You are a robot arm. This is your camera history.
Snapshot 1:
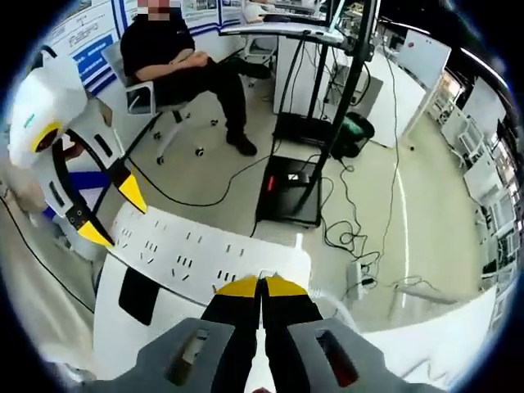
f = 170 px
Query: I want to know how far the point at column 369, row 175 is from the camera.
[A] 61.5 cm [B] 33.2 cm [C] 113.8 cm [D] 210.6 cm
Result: [C]
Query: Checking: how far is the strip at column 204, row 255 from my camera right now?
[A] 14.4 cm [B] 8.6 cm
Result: [A]
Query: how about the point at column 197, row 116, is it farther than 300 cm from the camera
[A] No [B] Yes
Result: [A]
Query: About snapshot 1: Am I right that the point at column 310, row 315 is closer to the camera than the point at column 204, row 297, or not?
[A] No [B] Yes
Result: [B]
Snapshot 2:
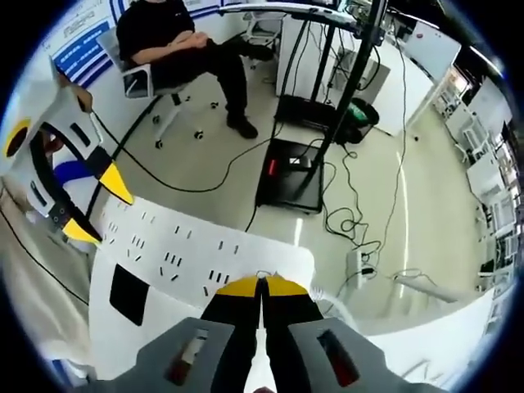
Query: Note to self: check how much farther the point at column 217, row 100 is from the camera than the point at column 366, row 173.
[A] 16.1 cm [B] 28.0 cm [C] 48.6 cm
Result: [B]
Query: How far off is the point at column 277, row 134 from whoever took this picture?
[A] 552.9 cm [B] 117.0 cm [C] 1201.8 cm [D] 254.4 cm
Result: [B]
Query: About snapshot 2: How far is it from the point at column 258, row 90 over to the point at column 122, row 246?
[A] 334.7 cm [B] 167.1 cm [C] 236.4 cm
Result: [B]
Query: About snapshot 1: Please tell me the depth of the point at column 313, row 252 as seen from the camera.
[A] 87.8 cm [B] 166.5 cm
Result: [A]
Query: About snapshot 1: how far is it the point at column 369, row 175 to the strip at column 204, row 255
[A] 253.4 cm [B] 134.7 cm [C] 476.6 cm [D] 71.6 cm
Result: [B]
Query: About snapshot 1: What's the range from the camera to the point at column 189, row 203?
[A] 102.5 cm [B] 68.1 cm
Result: [A]
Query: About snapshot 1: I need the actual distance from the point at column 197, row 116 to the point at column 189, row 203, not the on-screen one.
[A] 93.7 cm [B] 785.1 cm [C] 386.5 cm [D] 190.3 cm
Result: [A]
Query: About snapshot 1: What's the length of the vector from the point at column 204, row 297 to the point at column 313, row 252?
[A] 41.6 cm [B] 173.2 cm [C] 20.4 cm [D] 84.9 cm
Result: [D]
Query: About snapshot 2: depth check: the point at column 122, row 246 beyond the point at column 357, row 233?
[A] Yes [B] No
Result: [B]
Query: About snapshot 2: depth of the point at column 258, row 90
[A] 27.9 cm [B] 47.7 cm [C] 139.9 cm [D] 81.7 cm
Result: [C]
